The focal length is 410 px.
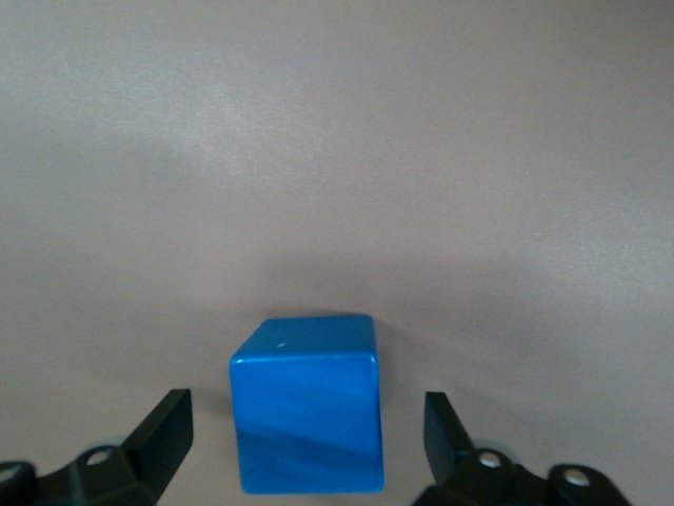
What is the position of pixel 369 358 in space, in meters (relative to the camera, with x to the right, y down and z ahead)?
(0.009, 0.032, 0.126)

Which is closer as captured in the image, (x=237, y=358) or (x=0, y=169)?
(x=237, y=358)

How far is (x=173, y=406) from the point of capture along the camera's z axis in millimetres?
133

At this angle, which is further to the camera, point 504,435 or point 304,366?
point 504,435

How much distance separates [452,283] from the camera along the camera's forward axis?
17.3cm

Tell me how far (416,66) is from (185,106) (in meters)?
0.10

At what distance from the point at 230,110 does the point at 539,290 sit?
151mm

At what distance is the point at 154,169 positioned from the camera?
6.85 inches

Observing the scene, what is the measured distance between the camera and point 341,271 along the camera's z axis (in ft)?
0.57

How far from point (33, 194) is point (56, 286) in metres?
0.04

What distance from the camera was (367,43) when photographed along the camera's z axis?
6.48 inches

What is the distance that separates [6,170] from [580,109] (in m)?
0.24

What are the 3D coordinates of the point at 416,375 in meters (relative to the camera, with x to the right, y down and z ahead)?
(0.034, 0.053, 0.178)

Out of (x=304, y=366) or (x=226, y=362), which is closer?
(x=304, y=366)

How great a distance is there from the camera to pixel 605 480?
9.6cm

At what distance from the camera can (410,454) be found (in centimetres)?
18.3

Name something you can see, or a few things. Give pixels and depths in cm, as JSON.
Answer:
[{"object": "cube", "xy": [305, 419], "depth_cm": 12.8}]

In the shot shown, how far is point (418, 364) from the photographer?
178 millimetres
